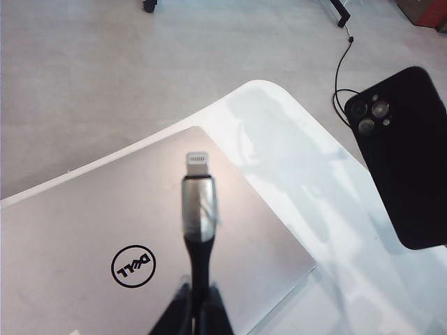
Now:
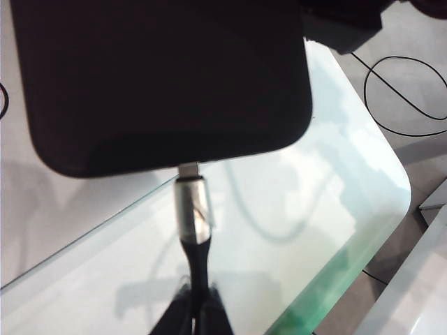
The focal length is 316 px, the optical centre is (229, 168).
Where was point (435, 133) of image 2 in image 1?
out of view
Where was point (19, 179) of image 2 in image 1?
hidden
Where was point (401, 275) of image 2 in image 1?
out of view
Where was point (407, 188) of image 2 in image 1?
out of view
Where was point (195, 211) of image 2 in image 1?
moved
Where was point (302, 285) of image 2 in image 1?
out of view
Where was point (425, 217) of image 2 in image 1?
out of view
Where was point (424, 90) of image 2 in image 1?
out of view
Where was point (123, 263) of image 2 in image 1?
out of view
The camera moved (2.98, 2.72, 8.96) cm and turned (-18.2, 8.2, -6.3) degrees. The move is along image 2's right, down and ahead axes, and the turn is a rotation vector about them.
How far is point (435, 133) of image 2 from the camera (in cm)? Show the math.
In image 1: out of view, so can't triangulate
Estimated depth ≈ 154.6 cm
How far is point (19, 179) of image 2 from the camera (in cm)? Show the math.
In image 1: hidden, so can't triangulate
Estimated depth ≈ 20.8 cm
